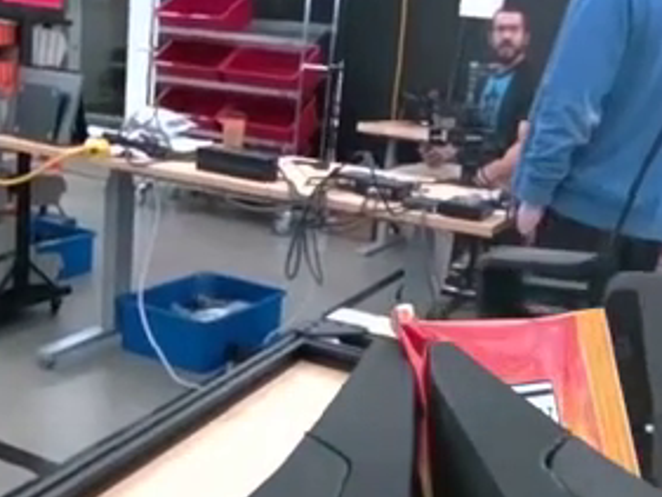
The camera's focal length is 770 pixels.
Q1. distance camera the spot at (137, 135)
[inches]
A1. 102.2in

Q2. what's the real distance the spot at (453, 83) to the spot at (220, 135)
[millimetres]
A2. 2280mm

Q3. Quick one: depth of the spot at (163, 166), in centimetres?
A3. 236.7cm

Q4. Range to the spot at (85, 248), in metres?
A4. 3.439m

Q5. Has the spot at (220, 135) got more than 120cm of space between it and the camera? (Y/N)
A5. Y

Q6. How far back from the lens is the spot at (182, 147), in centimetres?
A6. 252.4cm

